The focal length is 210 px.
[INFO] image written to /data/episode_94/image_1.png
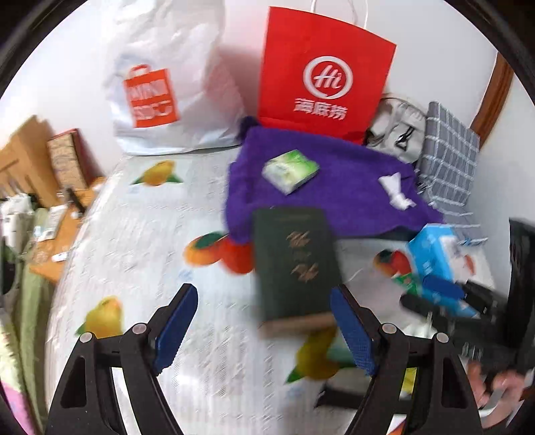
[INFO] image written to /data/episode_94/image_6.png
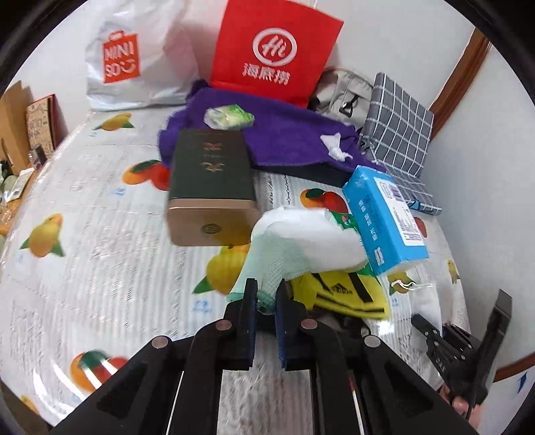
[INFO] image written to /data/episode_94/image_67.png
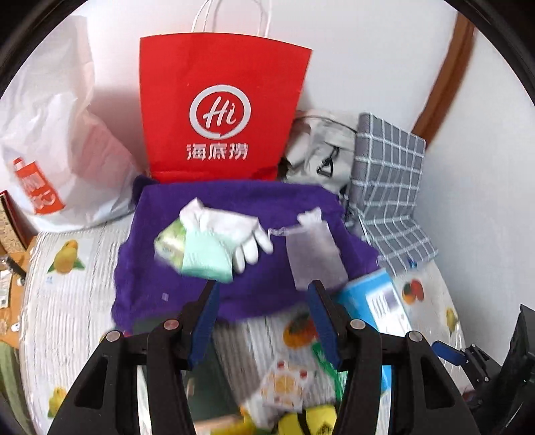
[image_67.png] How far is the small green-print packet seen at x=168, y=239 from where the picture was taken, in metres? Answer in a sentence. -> The distance from the camera to the small green-print packet seen at x=168, y=239 is 0.253m.
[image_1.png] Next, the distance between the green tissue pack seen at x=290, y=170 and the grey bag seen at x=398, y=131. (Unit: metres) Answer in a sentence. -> Taking depth into account, the green tissue pack seen at x=290, y=170 and the grey bag seen at x=398, y=131 are 0.292m apart.
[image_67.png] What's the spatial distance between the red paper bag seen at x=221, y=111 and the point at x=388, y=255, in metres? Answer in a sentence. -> A string stretched from the red paper bag seen at x=221, y=111 to the point at x=388, y=255 would measure 0.372m.
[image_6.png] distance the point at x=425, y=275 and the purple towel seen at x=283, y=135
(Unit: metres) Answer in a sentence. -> As the crow flies, the point at x=425, y=275 to the purple towel seen at x=283, y=135 is 0.375m.
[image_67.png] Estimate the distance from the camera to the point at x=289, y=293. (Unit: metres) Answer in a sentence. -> From the lens, the point at x=289, y=293 is about 0.239m away.
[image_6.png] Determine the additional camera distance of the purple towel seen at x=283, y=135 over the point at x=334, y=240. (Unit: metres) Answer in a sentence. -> The camera's distance to the purple towel seen at x=283, y=135 is greater than its distance to the point at x=334, y=240 by 0.209m.
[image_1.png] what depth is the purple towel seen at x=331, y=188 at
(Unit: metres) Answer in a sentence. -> Measured from the camera, the purple towel seen at x=331, y=188 is 0.318m away.
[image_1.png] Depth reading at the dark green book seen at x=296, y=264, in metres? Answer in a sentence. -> Along the camera's viewing axis, the dark green book seen at x=296, y=264 is 0.173m out.
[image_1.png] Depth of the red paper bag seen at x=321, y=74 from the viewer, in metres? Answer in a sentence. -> The red paper bag seen at x=321, y=74 lies at roughly 0.259m from the camera.
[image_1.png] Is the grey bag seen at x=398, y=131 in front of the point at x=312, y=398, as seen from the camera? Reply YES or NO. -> NO
